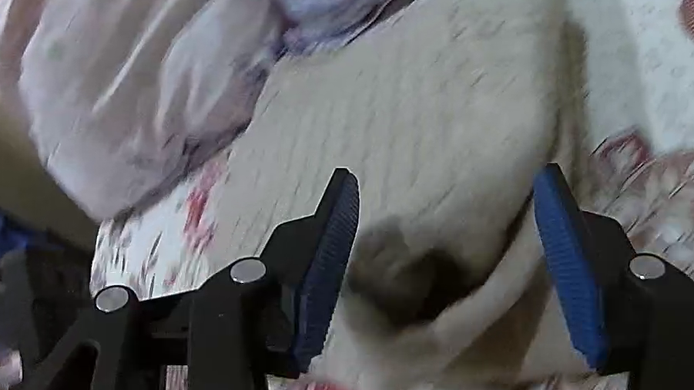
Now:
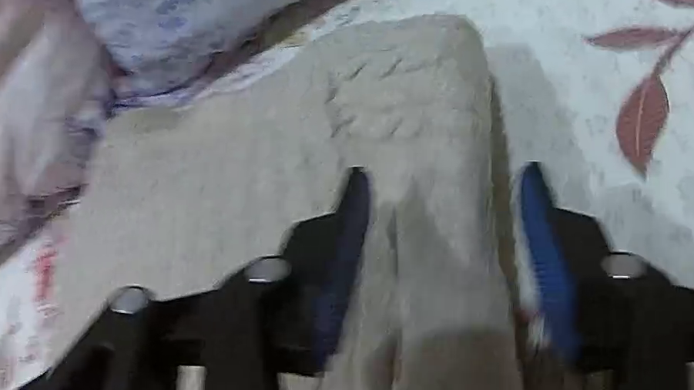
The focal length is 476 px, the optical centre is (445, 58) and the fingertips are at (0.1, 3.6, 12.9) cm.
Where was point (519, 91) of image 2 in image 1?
out of view
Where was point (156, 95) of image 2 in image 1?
[323, 40]
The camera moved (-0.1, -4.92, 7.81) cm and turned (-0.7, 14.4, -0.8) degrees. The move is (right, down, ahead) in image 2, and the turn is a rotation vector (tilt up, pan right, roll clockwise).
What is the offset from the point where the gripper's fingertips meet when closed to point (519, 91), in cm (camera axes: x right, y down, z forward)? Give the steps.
Match in image 1: out of view, so can't triangulate
Depth by eye ~ 18.8 cm
Right of the camera = (x - centre x) * depth / focal length = (519 - 445) * 18.8 / 476 = 2.9 cm
Down from the camera = (y - centre y) * depth / focal length = (91 - 58) * 18.8 / 476 = 1.3 cm
Offset = (right, down, depth) - fingertips = (2.9, 1.3, 18.8) - (0.1, 3.6, 12.9) = (2.8, -2.3, 5.9) cm
Between the fingers? no
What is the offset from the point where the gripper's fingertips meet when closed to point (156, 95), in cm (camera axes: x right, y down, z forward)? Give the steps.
Match in image 1: (323, 40)
Lens distortion: too large to triangulate
Depth by eye ~ 29.6 cm
Right of the camera ~ -20.8 cm
Down from the camera ~ 2.7 cm
Offset = (right, down, depth) - fingertips = (-20.8, 2.7, 29.6) - (0.1, 3.6, 12.9) = (-20.9, -0.9, 16.7) cm
Between the fingers? no
